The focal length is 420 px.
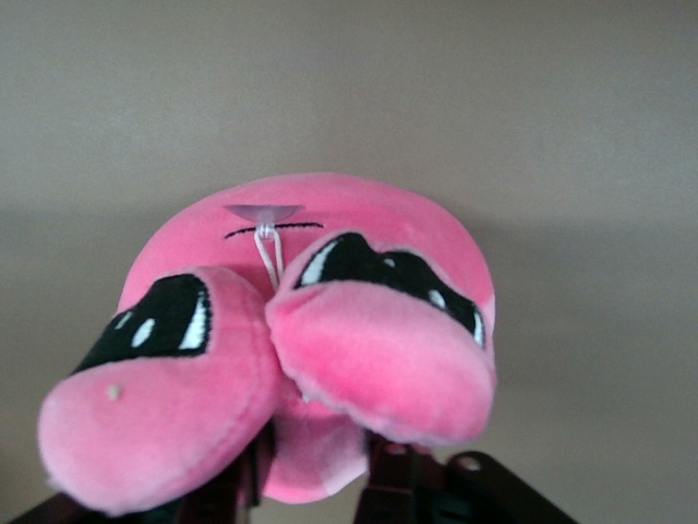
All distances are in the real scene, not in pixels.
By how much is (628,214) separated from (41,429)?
0.311 metres

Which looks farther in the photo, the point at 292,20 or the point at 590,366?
the point at 590,366

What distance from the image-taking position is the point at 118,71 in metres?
0.256

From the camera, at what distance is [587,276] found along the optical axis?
277 millimetres

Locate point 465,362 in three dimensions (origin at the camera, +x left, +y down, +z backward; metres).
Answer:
(-0.031, 0.027, -0.114)

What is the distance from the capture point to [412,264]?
14.4 centimetres

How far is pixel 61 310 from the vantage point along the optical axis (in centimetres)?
28.6

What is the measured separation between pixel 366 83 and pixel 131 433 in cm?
22.6

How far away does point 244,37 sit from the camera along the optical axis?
251 millimetres

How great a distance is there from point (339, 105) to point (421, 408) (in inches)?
8.01

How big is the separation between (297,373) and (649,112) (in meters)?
0.273

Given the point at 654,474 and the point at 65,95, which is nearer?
the point at 65,95

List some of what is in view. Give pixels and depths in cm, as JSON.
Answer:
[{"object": "toy", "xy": [360, 318], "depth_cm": 11.5}]

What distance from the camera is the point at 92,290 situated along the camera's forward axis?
11.14 inches

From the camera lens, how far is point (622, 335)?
0.932 feet

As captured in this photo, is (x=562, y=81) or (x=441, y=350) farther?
(x=562, y=81)

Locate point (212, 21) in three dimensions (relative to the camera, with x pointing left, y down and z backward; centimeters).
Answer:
(8.3, -14.5, -25.0)

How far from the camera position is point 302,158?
26.4 centimetres
